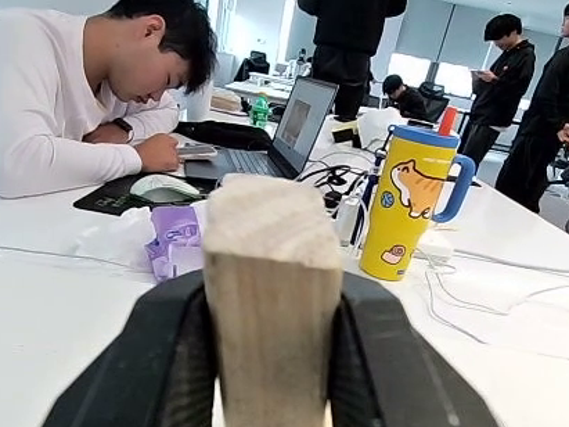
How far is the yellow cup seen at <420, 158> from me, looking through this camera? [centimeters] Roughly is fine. I'd estimate 55 centimeters.
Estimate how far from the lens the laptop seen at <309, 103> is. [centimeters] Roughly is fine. I'd estimate 101 centimeters.
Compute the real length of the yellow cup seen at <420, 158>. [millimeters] That's around 211 millimeters.
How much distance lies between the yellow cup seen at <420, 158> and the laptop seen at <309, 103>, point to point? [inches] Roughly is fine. Looks like 21 inches.
